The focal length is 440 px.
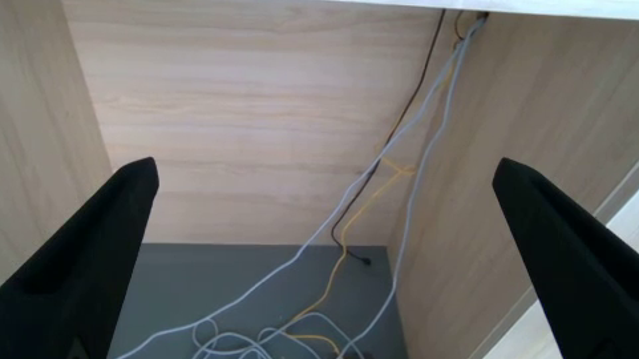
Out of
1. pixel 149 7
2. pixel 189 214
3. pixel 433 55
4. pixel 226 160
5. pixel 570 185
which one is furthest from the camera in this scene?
pixel 189 214

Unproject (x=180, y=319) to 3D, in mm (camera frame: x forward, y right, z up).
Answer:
(1154, -372, -376)

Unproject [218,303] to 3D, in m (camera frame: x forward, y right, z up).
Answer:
(1.193, -0.277, -0.343)

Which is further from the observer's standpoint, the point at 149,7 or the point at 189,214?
the point at 189,214

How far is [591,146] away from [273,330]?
0.871m

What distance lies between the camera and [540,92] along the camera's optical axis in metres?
0.673

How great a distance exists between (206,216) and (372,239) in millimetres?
500

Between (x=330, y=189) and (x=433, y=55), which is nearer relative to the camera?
(x=433, y=55)

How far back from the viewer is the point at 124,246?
0.096 metres

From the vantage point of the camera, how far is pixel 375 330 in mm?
1200

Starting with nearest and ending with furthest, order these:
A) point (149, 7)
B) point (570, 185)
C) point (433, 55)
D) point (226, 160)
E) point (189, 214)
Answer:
point (570, 185), point (149, 7), point (433, 55), point (226, 160), point (189, 214)

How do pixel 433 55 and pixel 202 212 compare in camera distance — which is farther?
pixel 202 212

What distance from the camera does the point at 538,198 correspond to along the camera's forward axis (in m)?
0.103

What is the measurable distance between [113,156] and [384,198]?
2.323 ft

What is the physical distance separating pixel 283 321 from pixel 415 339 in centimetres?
34.4

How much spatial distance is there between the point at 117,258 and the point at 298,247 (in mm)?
1255

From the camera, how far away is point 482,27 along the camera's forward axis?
2.746 feet

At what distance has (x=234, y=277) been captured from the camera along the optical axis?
4.096 ft

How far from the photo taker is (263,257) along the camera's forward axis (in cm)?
130.0

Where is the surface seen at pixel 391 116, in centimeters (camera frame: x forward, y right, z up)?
(103.5, 16.4, 14.3)

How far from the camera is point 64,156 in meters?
0.793

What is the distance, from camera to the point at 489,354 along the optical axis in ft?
2.592

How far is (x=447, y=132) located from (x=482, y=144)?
5.86 inches
